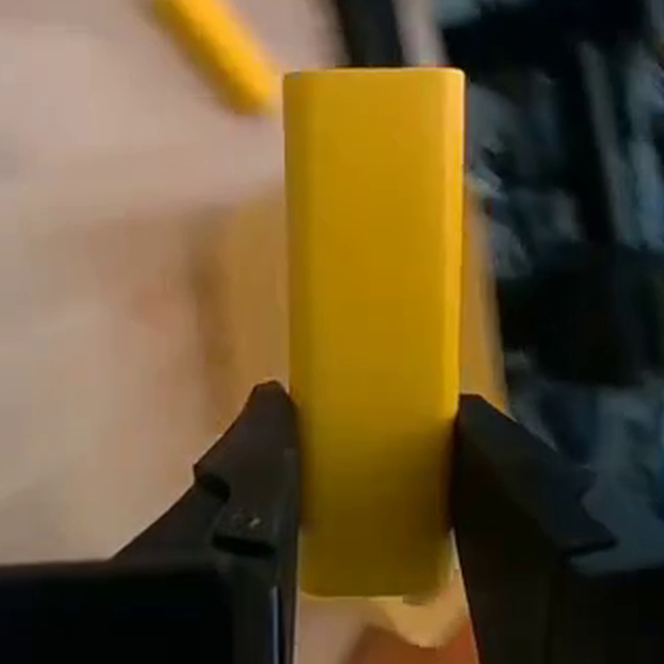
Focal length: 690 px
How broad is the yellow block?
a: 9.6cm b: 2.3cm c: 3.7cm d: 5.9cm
b
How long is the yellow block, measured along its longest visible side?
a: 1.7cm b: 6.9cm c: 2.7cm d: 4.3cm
b
